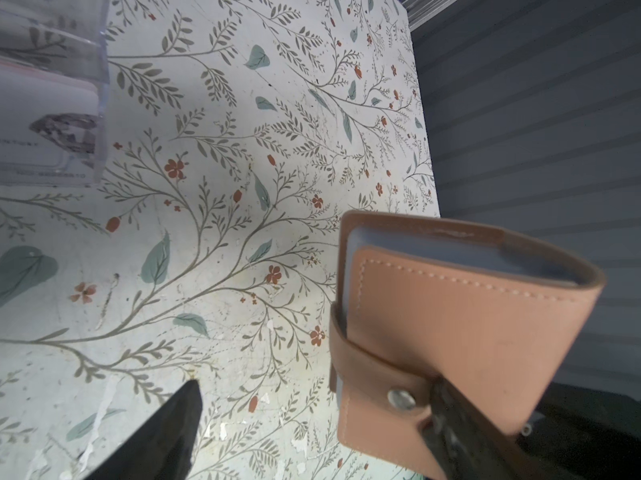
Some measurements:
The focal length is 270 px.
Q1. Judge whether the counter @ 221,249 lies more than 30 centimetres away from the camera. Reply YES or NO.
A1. NO

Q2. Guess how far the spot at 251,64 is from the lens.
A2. 23.9 centimetres

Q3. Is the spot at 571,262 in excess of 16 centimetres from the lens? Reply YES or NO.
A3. NO

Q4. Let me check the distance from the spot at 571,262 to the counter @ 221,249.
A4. 19.0 centimetres

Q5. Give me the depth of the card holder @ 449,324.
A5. 8.6 centimetres

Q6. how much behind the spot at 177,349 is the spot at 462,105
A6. 36.1 centimetres

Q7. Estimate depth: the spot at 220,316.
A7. 19.4 centimetres

